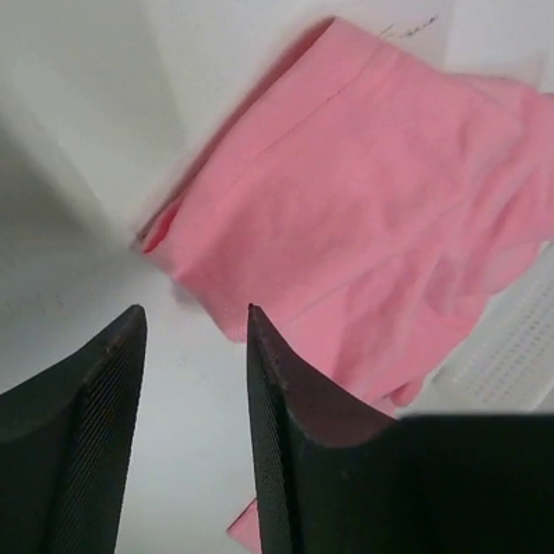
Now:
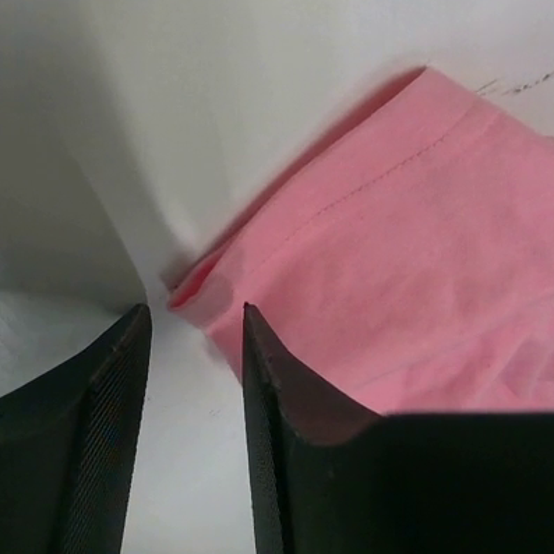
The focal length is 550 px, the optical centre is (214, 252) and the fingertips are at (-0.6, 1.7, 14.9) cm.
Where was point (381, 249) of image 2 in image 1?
[317, 180]
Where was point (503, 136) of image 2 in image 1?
[404, 72]
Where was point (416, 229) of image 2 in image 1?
[344, 160]
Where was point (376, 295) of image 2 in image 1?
[317, 221]
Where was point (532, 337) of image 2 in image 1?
[446, 254]
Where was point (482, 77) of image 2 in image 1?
[381, 23]
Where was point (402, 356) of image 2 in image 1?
[345, 272]
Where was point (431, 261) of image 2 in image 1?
[359, 187]
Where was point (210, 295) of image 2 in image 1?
[176, 240]
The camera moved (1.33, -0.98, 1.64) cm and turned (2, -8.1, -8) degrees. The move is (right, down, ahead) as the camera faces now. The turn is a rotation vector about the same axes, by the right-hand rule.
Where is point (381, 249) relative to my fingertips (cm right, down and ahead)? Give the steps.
Match in image 1: (317, 180)
Lens distortion: small
Without the rotation = (317, 180) rotated by (-2, 8.1, 8) degrees = (408, 218)
Shift in y = 218 - 249 = -31 px
Pixels from centre = 218 - 252 = -34 px
Depth = (focal length * move down - pixels from centre * move ahead) / shift = (550 * (-0.98) - (-34) * 1.64) / (-31) = (-539 - (-55.76)) / (-31) = -483.24 / (-31) = 15.6 cm
Right of the camera = (x - centre x) * depth / focal length = (381 - 214) * 15.6 / 550 = 4.7 cm
Down from the camera = (y - centre y) * depth / focal length = (249 - 252) * 15.6 / 550 = -0.1 cm
From the fingertips = (right, down, depth) - fingertips = (4.7, -0.1, 15.6) - (-0.6, 1.7, 14.9) = (5.3, -1.8, 0.7) cm
Between the fingers? no
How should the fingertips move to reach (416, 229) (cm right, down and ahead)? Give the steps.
Match in image 1: (344, 160)
Lens distortion: small
Without the rotation = (344, 160) rotated by (-2, 8.1, 8) degrees = (439, 201)
Shift in y = 201 - 229 = -28 px
Pixels from centre = 201 - 252 = -51 px
Depth = (focal length * move down - pixels from centre * move ahead) / shift = (550 * (-0.98) - (-51) * 1.64) / (-28) = (-539 - (-83.64)) / (-28) = -455.36 / (-28) = 16.3 cm
Right of the camera = (x - centre x) * depth / focal length = (416 - 214) * 16.3 / 550 = 6.0 cm
Down from the camera = (y - centre y) * depth / focal length = (229 - 252) * 16.3 / 550 = -0.7 cm
From the fingertips = (right, down, depth) - fingertips = (6.0, -0.7, 16.3) - (-0.6, 1.7, 14.9) = (6.6, -2.4, 1.4) cm
Between the fingers? no
